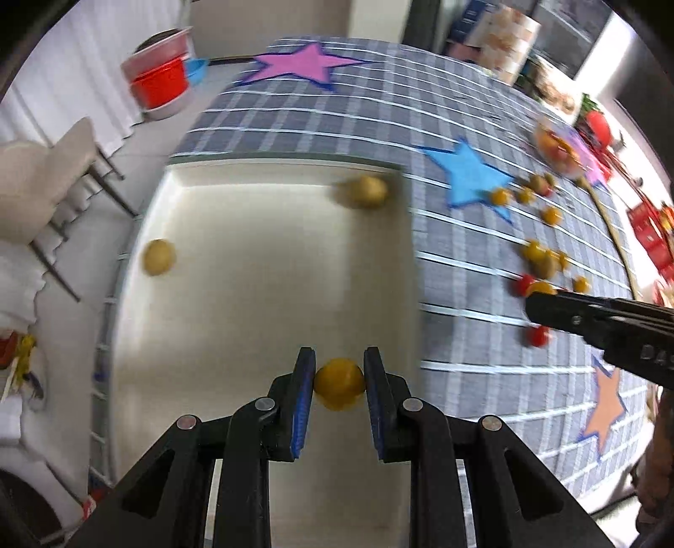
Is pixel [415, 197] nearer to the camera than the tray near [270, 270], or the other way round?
the tray near [270, 270]

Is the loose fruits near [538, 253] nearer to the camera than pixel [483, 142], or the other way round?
the loose fruits near [538, 253]

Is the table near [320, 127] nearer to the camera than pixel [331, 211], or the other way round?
pixel [331, 211]

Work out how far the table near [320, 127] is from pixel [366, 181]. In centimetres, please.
11.4 centimetres

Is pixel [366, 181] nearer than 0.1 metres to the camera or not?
no

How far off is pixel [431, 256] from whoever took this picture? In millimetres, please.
203 millimetres

